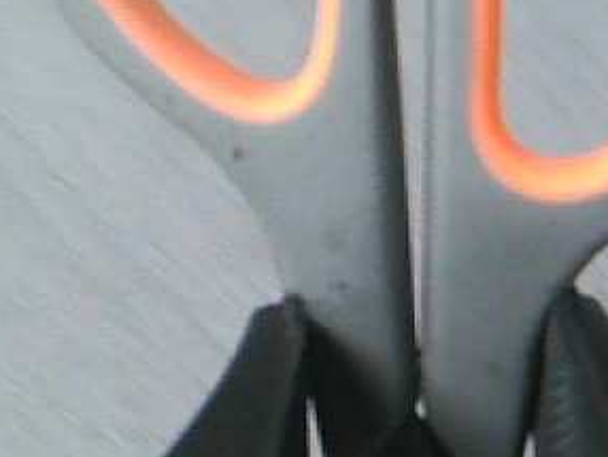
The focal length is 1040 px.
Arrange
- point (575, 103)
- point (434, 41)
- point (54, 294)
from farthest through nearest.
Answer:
point (54, 294), point (575, 103), point (434, 41)

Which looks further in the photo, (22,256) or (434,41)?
(22,256)

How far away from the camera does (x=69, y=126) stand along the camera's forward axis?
532 mm

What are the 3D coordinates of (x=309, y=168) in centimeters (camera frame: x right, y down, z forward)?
(0.0, -0.6, 10.3)

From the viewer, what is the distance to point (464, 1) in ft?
0.309

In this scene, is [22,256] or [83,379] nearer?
[83,379]

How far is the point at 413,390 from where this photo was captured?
109 millimetres

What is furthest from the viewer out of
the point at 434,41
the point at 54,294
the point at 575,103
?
the point at 54,294

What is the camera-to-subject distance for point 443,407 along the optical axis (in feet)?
0.358

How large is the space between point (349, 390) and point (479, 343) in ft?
0.047

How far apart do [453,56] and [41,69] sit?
1.639 ft

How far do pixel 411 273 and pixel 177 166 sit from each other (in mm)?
388

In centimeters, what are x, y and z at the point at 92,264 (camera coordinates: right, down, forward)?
(-9.1, 1.5, 47.3)

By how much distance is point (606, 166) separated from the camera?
99 millimetres

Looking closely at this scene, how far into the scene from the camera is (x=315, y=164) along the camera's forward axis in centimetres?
10.2

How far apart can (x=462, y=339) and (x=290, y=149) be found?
1.01 inches

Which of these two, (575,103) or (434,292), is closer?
(434,292)

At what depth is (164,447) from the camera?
40.6 cm

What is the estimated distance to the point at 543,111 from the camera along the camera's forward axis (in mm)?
420

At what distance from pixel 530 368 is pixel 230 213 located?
35.7 cm

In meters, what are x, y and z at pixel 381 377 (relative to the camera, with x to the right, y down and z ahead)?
(0.008, 0.015, 0.108)

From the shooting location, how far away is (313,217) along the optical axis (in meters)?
0.104

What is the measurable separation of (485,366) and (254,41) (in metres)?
0.422
